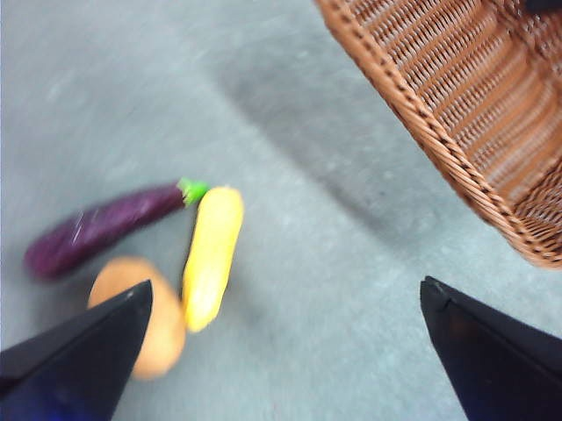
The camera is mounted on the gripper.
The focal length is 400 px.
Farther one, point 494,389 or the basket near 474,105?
basket near 474,105
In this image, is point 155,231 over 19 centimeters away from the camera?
yes
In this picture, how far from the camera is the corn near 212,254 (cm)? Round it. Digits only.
35
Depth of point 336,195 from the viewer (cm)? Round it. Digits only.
46
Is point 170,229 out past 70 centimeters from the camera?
no
